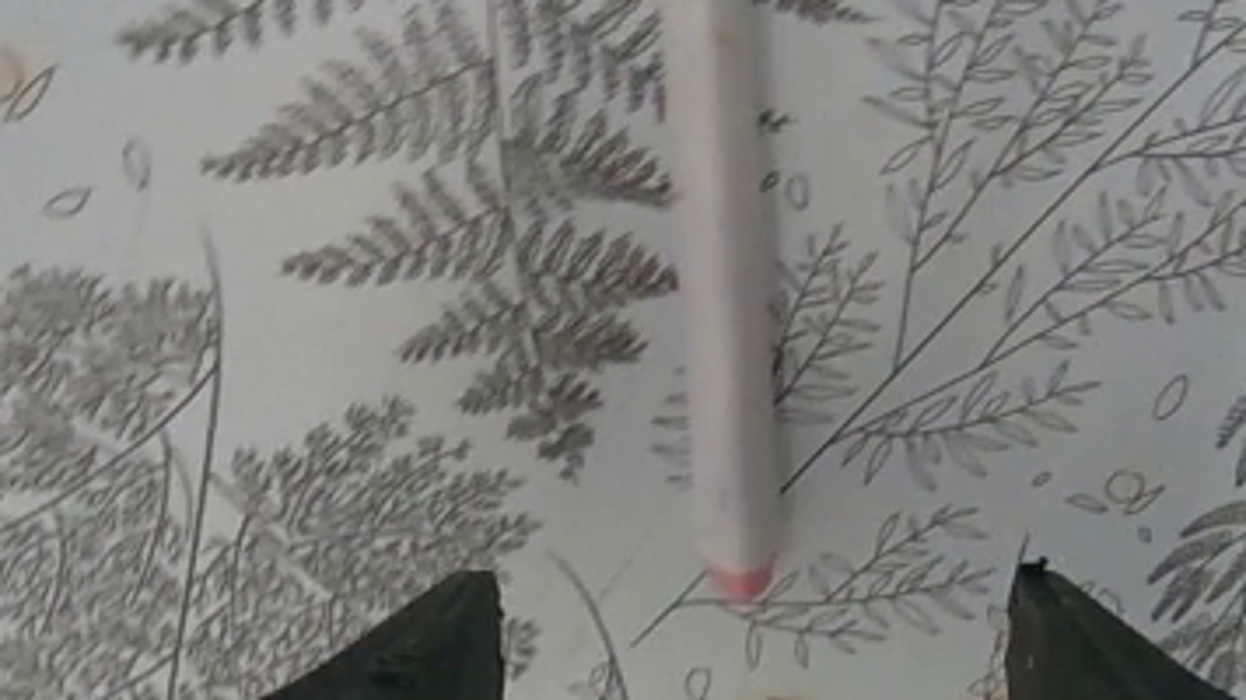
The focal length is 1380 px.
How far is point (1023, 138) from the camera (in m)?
0.200
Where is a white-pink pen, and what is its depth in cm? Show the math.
Location: (722, 208)
Endpoints: (676, 214), (770, 208)
Span in pixels = √((770 - 676)² + (214 - 208)²) = 94 px
True span ≈ 1.4 cm
Depth = focal length · true span / span in pixels = 1380 · 1.4 / 94 = 20.6 cm
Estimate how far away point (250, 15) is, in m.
0.189
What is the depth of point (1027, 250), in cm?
20.7
